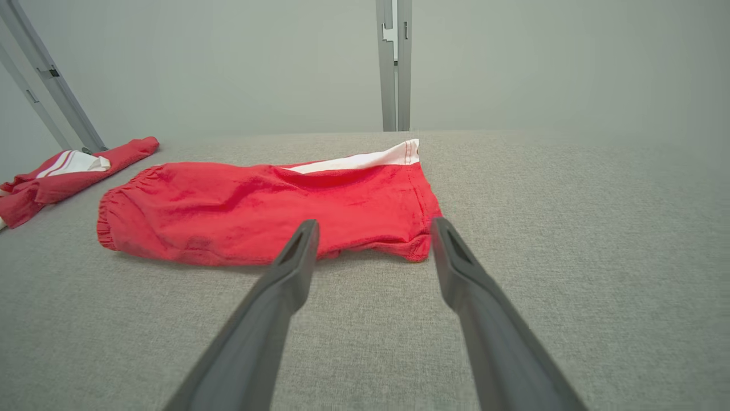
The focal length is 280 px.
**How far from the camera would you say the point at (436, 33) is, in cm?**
roughly 63.9 centimetres

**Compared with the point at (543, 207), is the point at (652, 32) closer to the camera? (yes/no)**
no

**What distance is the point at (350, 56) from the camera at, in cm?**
roughly 69.2 centimetres

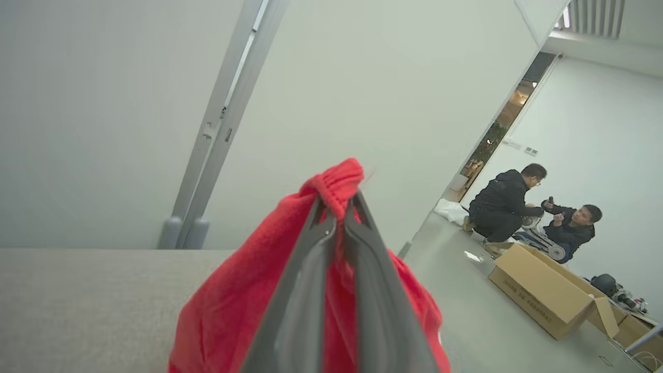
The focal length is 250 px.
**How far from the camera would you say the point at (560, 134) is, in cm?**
roughly 337.2 centimetres

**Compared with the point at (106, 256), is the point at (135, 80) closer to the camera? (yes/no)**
no

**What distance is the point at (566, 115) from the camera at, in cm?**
roughly 334.6 centimetres

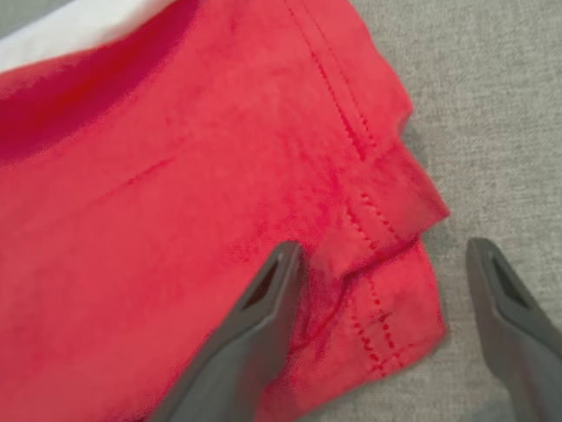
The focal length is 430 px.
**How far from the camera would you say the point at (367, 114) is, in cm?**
roughly 11.3 centimetres

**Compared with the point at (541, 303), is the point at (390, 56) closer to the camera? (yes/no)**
no

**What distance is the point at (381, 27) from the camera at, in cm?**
roughly 14.1 centimetres

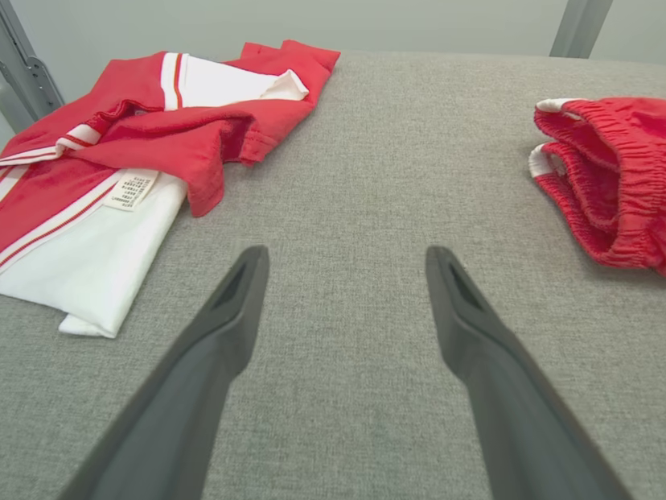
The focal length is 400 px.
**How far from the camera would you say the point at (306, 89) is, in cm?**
roughly 30.1 centimetres

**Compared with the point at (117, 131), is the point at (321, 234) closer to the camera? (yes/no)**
yes

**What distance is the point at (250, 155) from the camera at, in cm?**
roughly 23.7 centimetres

